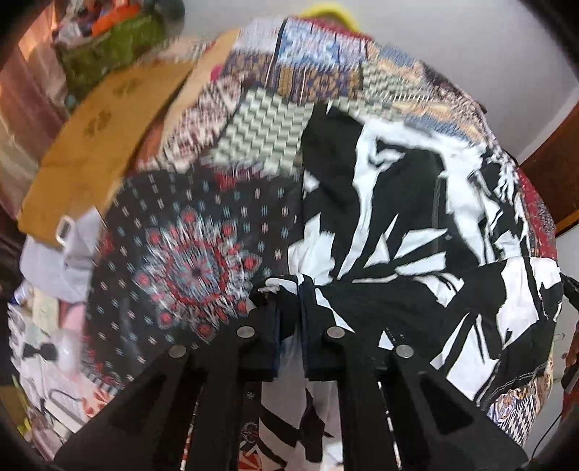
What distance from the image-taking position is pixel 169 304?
0.152 metres

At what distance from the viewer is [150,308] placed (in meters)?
0.147

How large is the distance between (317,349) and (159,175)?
0.215 metres

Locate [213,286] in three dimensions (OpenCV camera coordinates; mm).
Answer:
(-61, 41, 166)

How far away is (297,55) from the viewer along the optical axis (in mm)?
358

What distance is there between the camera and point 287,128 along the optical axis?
0.299m

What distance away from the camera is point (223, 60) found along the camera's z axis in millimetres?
331

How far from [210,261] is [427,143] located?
10.66 inches

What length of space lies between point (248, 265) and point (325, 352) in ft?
0.399

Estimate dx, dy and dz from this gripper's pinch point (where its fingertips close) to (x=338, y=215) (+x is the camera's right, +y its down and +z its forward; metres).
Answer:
(0.040, -0.050, 0.051)

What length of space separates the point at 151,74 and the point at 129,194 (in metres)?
0.455

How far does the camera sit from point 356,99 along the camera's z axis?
0.317 meters

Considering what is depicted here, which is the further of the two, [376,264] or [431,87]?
[431,87]

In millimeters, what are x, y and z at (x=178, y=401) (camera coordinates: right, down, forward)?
(-31, 46, 42)

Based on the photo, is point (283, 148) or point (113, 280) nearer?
point (113, 280)

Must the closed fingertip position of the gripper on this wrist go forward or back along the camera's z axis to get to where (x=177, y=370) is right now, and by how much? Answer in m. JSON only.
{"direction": "back", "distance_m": 0.079}

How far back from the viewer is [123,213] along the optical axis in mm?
164

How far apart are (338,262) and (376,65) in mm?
515

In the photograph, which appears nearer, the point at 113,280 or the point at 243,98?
the point at 113,280

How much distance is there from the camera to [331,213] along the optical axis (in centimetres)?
18.2

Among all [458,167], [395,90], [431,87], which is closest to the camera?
[458,167]

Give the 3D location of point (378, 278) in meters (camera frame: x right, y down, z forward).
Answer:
(0.070, 0.035, 0.164)

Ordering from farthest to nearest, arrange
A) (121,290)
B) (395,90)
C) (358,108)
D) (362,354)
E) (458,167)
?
(395,90) > (358,108) > (458,167) > (121,290) > (362,354)

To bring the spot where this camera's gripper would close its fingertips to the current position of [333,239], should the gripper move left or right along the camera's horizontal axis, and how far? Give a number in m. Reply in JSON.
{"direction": "right", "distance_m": 0.034}

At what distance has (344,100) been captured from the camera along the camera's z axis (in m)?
0.307

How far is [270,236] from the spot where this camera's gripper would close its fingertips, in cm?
6.8

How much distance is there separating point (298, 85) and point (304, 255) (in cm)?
34.9
